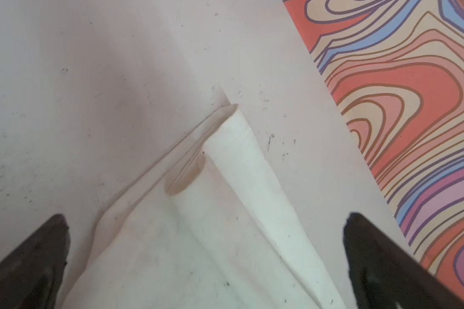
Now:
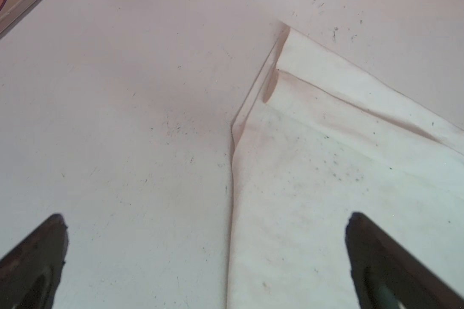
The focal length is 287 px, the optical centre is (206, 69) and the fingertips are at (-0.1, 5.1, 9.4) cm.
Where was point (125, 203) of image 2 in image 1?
out of view
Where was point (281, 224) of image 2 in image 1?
out of view
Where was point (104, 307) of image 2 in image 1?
out of view
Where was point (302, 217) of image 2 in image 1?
out of view
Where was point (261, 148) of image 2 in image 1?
[135, 275]
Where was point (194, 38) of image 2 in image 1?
[112, 45]
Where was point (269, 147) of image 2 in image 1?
[147, 277]
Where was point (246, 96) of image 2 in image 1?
[145, 172]
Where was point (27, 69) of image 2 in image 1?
out of view
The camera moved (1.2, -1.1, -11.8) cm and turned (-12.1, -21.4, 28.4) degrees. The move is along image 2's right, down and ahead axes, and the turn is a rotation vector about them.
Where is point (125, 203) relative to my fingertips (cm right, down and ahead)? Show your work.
In image 1: out of view, so can't triangulate
Depth by eye ~ 25.0 cm
Right of the camera ~ -7.0 cm
Down from the camera ~ 11.0 cm
From the fingertips = (right, down, depth) - fingertips = (-7.0, 11.0, 25.0) - (-0.1, 5.1, 9.4) = (-6.9, 5.9, 15.6) cm
Between the fingers? no
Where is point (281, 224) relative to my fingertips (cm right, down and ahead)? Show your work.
In image 1: out of view, so can't triangulate
Depth by eye ~ 26.6 cm
Right of the camera ~ 7.0 cm
Down from the camera ~ 13.5 cm
From the fingertips = (right, down, depth) - fingertips = (7.0, 13.5, 26.6) - (-0.1, 5.1, 9.4) = (7.1, 8.4, 17.2) cm
Between the fingers? no
